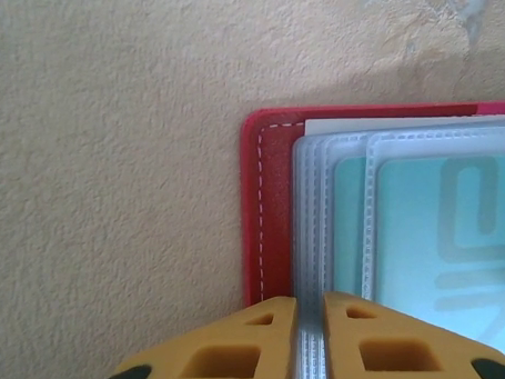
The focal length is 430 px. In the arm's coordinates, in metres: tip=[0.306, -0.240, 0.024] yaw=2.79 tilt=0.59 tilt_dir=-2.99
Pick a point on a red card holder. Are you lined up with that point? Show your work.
Red card holder: at (271, 130)
Going straight down, the gripper lands at: (306, 313)
Gap right in the picture ~ -0.006 m
Gap up in the picture ~ 0.039 m
Picture right, in the arm's axes = (cos(yaw), sin(yaw)) = (cos(2.79), sin(2.79)) = (-0.939, 0.344)
Picture up, in the arm's axes = (-sin(yaw), cos(yaw)) = (-0.344, -0.939)
Move = gap right * picture right + gap up * picture up = -0.006 * (-0.939, 0.344) + 0.039 * (-0.344, -0.939) = (-0.008, -0.039) m
Target = tip + move = (0.306, -0.240) + (-0.008, -0.039) = (0.298, -0.279) m
Distance to move = sqrt((-0.008)**2 + (-0.039)**2) = 0.040 m
Lined up (within 0.02 m)? 0.040 >= 0.02, so no
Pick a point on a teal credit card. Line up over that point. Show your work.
Teal credit card: at (488, 238)
Going straight down, the gripper lands at: (306, 313)
Gap right in the picture ~ 0.038 m
Gap up in the picture ~ 0.015 m
Picture right, in the arm's axes = (cos(yaw), sin(yaw)) = (cos(2.79), sin(2.79)) = (-0.939, 0.344)
Picture up, in the arm's axes = (-sin(yaw), cos(yaw)) = (-0.344, -0.939)
Move = gap right * picture right + gap up * picture up = 0.038 * (-0.939, 0.344) + 0.015 * (-0.344, -0.939) = (-0.041, -0.001) m
Target = tip + move = (0.306, -0.240) + (-0.041, -0.001) = (0.265, -0.241) m
Distance to move = sqrt((-0.041)**2 + (-0.001)**2) = 0.041 m
Already lined up (within 0.02 m)? 0.041 >= 0.02, so no
